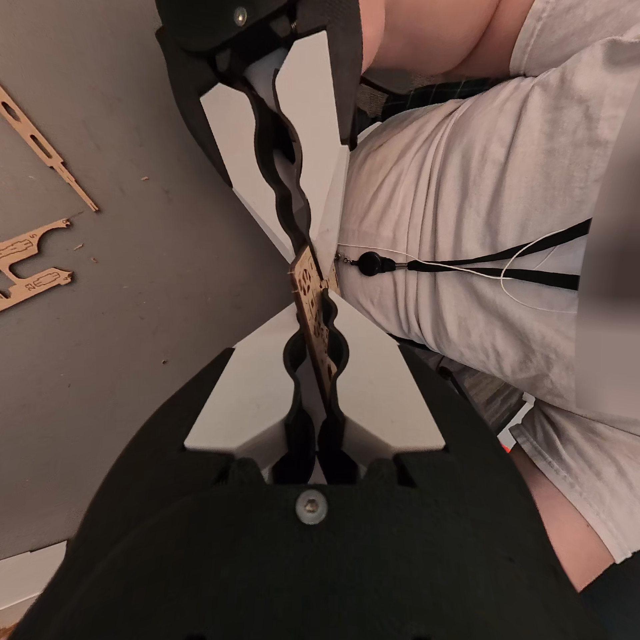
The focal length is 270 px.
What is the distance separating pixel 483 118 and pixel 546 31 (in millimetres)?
71

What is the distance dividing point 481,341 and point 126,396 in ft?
1.181

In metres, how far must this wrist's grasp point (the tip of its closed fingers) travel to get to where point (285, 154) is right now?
0.095

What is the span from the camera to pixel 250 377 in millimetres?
83

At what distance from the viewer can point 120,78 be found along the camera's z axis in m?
0.153

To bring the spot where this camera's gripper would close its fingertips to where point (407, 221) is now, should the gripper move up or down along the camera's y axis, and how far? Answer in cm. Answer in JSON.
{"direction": "up", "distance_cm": 10.4}

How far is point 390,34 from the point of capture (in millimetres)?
224

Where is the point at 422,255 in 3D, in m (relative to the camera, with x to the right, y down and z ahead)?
(0.125, -0.078, 0.325)

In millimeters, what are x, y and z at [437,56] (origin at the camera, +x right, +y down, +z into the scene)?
(114, -255, 260)

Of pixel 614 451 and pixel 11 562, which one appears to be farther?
pixel 614 451

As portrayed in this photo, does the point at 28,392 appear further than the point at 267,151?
Yes

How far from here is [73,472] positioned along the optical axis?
0.190 meters

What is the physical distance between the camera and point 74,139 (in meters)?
0.149

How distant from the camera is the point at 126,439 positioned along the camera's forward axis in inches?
8.09

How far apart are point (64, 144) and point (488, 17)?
0.360 meters

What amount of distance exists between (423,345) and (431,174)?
25.7 centimetres

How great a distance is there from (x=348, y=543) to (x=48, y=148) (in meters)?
0.218

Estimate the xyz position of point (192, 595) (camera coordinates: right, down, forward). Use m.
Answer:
(-0.019, 0.042, 0.040)

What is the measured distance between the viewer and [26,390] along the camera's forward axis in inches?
6.45

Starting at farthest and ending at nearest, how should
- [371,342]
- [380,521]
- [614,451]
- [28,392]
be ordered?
[614,451]
[28,392]
[371,342]
[380,521]

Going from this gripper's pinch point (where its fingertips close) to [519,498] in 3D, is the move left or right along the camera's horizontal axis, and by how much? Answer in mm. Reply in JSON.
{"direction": "right", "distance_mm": 41}

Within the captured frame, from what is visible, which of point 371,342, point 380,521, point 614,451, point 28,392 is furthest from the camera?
point 614,451

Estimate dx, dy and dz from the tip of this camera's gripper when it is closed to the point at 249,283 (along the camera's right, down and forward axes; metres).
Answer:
(-0.061, -0.017, 0.080)

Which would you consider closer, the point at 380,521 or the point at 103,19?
the point at 380,521

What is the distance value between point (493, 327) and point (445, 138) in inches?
8.76

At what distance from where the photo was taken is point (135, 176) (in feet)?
0.553

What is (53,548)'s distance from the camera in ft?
0.623
